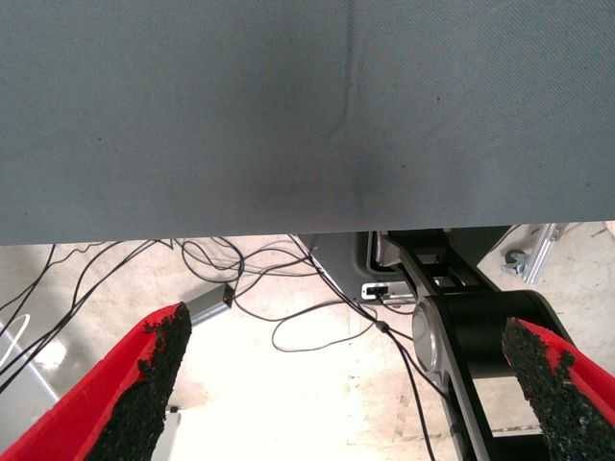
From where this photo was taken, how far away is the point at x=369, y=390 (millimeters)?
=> 1797 millimeters from the camera.
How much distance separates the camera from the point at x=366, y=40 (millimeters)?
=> The camera is 167 millimeters from the point at x=366, y=40.
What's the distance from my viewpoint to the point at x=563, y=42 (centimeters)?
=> It's about 17.2 centimeters away.
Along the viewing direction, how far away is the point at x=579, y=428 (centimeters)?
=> The point at x=579, y=428 sits about 7.0 centimeters away.
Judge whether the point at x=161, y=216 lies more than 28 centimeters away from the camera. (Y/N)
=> N
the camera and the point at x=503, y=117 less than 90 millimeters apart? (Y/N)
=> N
